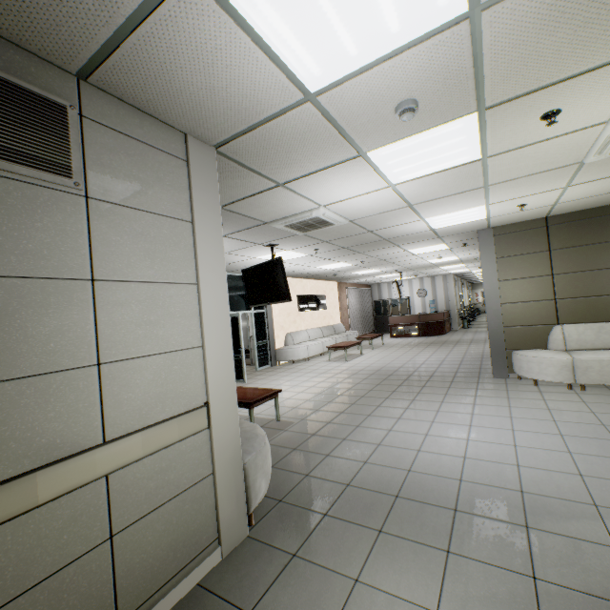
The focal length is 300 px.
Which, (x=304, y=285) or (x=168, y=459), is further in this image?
(x=304, y=285)

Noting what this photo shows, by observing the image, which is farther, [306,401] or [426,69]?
[306,401]

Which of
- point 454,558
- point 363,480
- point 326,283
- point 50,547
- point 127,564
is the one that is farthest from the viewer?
point 326,283

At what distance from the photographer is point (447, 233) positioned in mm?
6824

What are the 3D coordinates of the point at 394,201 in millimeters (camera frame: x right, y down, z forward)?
(1290, -1497, 4414)

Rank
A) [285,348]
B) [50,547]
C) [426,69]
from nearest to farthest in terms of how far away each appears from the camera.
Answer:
[50,547]
[426,69]
[285,348]

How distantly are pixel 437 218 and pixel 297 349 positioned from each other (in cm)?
690

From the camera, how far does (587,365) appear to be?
17.2 feet

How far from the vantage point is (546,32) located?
5.80 feet

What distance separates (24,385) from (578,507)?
3967 mm

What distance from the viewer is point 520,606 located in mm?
1764

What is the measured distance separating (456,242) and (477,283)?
28851 mm

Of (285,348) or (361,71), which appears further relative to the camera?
(285,348)

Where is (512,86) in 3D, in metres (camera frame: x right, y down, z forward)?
(1.49, -1.57, 2.19)

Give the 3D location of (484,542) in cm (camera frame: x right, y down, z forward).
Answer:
(132, 175, 224)

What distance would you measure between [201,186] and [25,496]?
85.7 inches

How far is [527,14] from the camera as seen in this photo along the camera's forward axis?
5.38ft

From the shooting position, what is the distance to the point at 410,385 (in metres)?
6.72

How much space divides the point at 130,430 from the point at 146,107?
211 centimetres

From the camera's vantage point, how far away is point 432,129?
2664 millimetres

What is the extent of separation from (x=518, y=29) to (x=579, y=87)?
3.29 feet

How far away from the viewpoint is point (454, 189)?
4.14 meters

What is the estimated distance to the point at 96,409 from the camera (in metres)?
1.72
